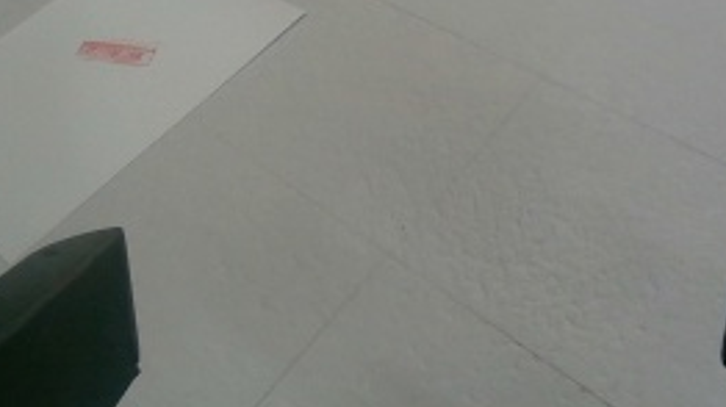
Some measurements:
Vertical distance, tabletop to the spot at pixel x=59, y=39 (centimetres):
0.0
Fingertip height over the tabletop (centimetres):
7.1
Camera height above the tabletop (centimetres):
17.2
